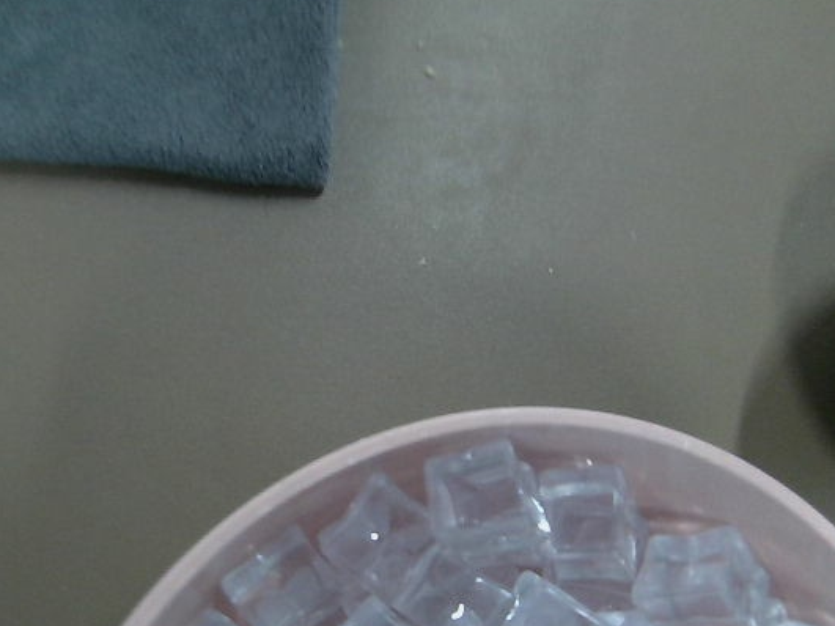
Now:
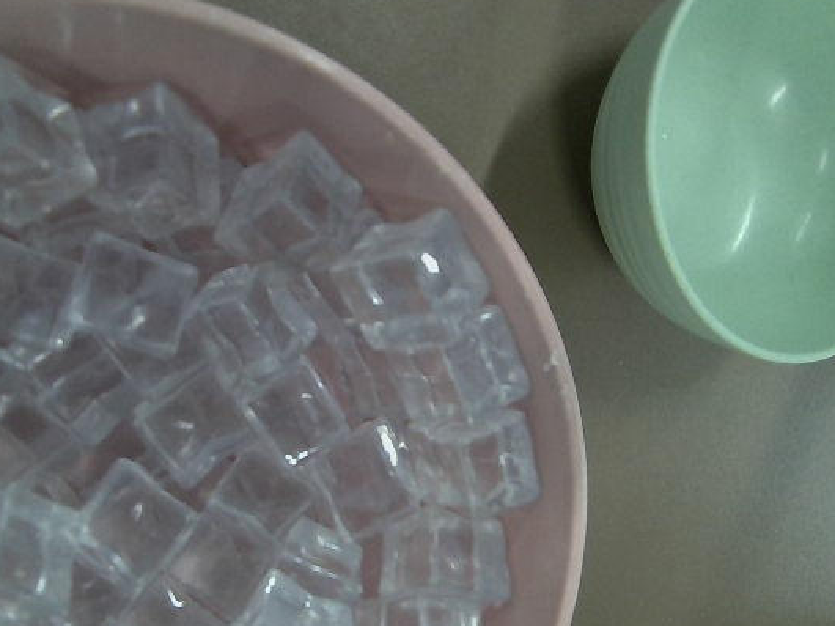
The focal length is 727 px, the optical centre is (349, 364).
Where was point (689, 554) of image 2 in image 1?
out of view
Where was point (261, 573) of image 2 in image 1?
out of view
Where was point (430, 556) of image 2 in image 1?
out of view
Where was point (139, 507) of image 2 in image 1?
out of view
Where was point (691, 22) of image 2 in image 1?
out of view
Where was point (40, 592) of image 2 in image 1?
out of view
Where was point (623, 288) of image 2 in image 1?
out of view
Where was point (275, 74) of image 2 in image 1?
[561, 438]
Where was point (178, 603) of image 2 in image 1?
out of view
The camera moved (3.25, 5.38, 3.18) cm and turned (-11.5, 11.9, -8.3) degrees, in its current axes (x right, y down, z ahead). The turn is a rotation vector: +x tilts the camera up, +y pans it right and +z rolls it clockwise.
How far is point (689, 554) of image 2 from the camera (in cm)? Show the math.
In image 1: out of view, so can't triangulate
Estimated depth ~ 30.6 cm
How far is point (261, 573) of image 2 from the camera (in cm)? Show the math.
In image 1: out of view, so can't triangulate
Estimated depth ~ 19.5 cm
